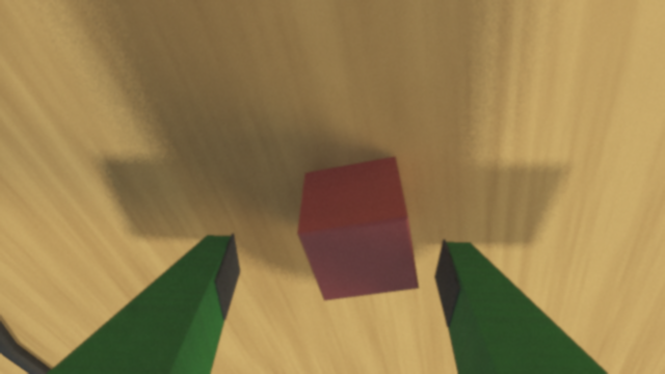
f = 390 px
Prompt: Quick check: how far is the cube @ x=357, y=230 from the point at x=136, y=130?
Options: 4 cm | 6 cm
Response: 6 cm

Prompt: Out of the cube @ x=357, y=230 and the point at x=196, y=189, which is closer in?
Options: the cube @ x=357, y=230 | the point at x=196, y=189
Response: the cube @ x=357, y=230

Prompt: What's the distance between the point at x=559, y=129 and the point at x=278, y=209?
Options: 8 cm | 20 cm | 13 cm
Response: 8 cm

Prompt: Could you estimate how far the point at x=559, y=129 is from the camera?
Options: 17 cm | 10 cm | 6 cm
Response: 10 cm

